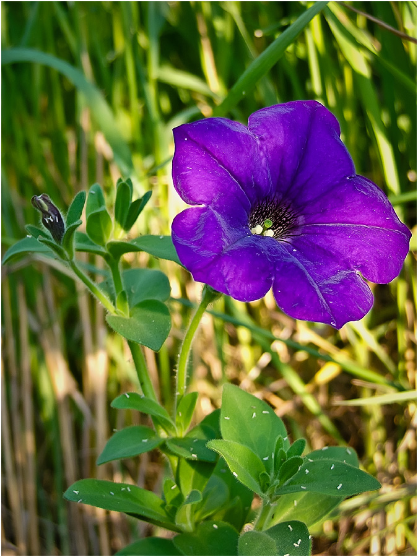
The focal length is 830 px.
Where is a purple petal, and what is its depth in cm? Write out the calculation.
Location: (358, 229)
Edges: (317, 199), (402, 263)
Apparent size = √((402 − 317)² + (263 − 199)²) = 106 px
Real size ≈ 2.7 cm
Depth = focal length × real size / apparent size = 830 × 2.7 / 106 = 21.1 cm
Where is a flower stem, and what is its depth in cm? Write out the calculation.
Location: (189, 338)
Edges: (177, 398), (207, 284)
Apparent size = √((207 − 177)² + (398 − 284)²) = 118 px
Real size ≈ 3.1 cm
Depth = focal length × real size / apparent size = 830 × 3.1 / 118 = 21.8 cm
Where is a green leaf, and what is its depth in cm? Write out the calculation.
Location: (121, 500)
Edges: (70, 486), (178, 528)
Apparent size = √((178 − 70)² + (528 − 486)²) = 116 px
Real size ≈ 3.1 cm
Depth = focal length × real size / apparent size = 830 × 3.1 / 116 = 22.2 cm
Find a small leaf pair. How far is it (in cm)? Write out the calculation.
Location: (127, 205)
Edges: (127, 231), (129, 178)
Apparent size = √((129 − 127)² + (231 − 178)²) = 53 px
Real size ≈ 1.5 cm
Depth = focal length × real size / apparent size = 830 × 1.5 / 53 = 23.5 cm
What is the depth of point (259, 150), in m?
0.211
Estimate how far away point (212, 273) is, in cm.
18.6
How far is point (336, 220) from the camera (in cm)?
21.4
